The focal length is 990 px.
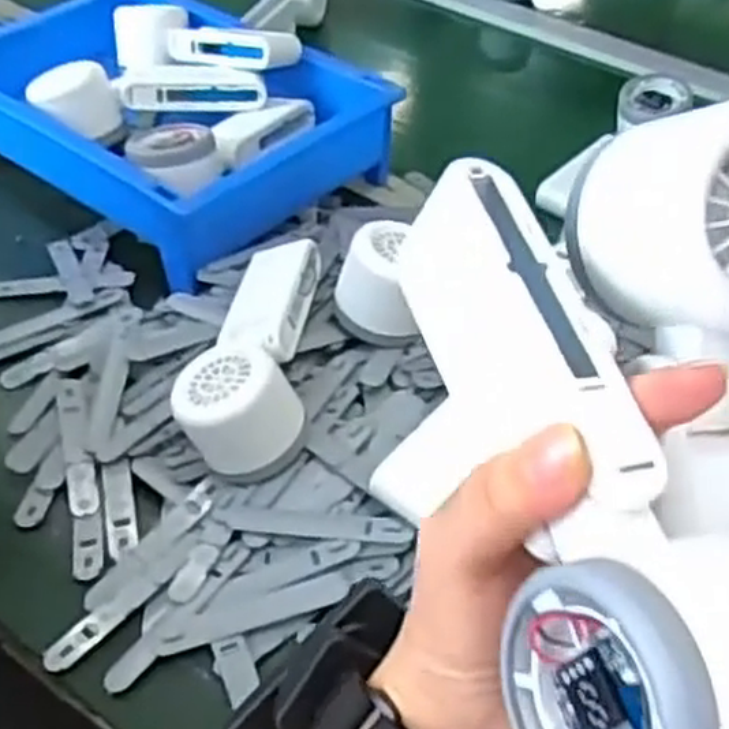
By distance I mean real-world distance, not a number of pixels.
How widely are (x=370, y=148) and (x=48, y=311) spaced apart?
26.2cm

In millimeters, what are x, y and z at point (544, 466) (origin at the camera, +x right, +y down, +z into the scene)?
(40, 23, 222)

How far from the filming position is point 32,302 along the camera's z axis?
685mm

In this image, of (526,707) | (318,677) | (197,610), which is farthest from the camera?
(197,610)

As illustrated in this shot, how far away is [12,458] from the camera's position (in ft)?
1.802

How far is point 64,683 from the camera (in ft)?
1.526

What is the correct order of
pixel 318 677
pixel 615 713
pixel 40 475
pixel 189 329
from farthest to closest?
pixel 189 329, pixel 40 475, pixel 318 677, pixel 615 713

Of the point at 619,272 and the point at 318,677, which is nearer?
the point at 619,272

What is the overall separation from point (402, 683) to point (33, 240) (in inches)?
22.47

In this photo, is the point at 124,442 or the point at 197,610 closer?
the point at 197,610

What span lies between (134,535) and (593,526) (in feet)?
1.117

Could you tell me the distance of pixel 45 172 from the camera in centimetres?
75.8

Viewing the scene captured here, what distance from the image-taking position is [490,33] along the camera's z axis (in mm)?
1135

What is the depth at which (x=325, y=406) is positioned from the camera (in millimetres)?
558

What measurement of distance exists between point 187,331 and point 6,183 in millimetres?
289

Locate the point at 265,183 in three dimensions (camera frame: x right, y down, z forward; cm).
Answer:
(-6.8, -12.4, 68.5)

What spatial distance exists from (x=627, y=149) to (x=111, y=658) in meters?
0.343

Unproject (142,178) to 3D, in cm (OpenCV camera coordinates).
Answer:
(-14.3, -12.1, 65.1)

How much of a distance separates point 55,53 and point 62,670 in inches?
21.00

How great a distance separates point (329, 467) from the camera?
52.9 centimetres

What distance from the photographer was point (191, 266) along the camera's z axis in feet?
2.154

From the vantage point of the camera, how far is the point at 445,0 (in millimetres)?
1130

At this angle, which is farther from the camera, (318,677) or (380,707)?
(318,677)
